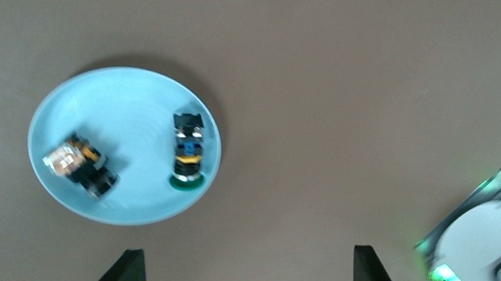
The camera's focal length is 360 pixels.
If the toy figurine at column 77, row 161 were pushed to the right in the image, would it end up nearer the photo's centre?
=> yes
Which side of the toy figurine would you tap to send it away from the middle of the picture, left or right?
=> right
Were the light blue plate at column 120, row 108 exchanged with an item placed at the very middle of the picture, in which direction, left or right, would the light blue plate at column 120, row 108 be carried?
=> right
